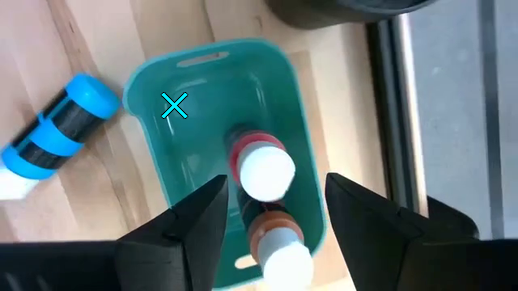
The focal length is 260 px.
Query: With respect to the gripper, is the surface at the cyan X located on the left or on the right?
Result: Relative to the gripper, the surface at the cyan X is on the left.
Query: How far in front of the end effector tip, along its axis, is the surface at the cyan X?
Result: Measured along the approach axis, the fingertips are short of the surface at the cyan X by 4.4 inches.
